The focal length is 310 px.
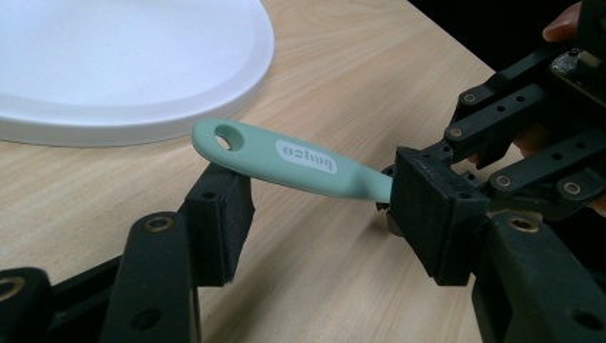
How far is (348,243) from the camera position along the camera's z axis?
0.15m

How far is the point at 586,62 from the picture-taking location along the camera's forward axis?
131 mm

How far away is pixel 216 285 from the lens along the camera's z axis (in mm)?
76

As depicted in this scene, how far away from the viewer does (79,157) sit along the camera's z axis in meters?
0.12

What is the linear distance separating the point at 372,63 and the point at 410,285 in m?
0.19

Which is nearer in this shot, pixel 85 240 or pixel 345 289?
pixel 85 240

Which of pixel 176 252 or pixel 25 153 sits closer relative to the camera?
pixel 176 252

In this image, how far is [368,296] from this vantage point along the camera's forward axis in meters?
0.14

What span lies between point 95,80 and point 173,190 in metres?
0.06

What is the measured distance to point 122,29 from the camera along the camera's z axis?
155 mm

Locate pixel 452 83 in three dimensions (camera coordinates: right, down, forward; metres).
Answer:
(0.157, -0.092, 0.324)

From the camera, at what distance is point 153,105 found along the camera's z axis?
13.6cm

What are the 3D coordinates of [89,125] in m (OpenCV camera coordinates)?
(-0.081, -0.018, 0.117)

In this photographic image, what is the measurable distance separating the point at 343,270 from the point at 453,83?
26.9 centimetres

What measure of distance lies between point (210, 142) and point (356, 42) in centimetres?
23.9

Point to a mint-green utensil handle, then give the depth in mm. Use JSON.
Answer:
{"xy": [300, 163], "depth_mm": 92}

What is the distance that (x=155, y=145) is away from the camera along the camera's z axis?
137 mm

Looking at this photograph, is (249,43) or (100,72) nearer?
(100,72)
